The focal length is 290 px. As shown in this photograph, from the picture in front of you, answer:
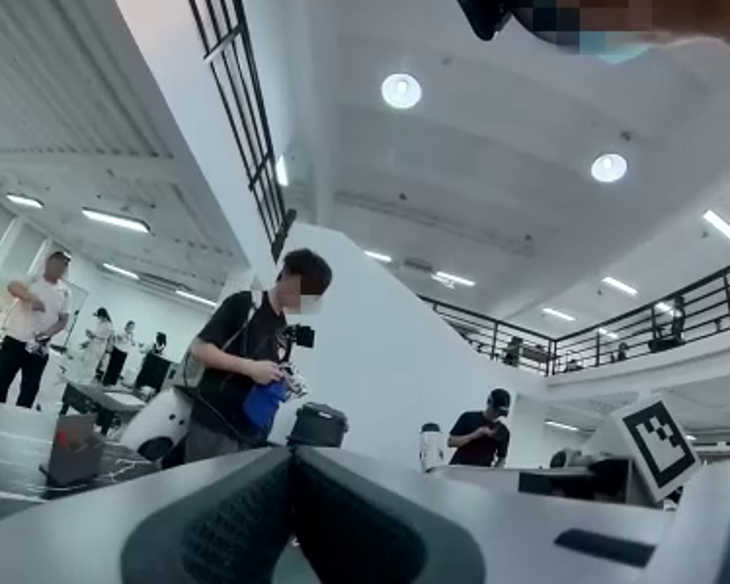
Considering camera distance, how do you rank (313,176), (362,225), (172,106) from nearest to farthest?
(172,106), (313,176), (362,225)

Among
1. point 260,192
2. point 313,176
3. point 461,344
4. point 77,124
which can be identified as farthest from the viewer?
point 313,176

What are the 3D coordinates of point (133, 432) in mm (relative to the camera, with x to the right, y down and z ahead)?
(-1052, 674, 1019)

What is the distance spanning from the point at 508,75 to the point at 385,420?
5.329m

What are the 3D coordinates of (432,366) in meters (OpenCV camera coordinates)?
(1.035, 1.105, 4.465)

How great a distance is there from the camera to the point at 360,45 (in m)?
3.807

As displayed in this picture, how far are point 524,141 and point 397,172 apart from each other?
2504 mm

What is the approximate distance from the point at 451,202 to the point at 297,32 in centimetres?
462.6

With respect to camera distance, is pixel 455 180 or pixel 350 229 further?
pixel 350 229

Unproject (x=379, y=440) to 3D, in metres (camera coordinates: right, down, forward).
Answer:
(0.267, 2.062, 3.916)

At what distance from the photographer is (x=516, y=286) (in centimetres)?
892.5

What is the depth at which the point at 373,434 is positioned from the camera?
3925 millimetres

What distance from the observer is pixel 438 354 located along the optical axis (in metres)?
4.548

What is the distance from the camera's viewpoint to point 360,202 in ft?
23.818

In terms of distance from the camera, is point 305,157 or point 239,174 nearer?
point 239,174

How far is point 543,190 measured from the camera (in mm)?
5643

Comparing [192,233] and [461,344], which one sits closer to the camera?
[192,233]

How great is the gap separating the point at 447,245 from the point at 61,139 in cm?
815.2

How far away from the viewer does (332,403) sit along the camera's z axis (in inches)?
155.32

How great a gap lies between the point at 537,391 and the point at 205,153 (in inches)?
285.18

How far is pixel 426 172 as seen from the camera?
6009 mm

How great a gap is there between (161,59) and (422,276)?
29.798ft

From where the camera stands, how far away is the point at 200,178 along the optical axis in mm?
2034
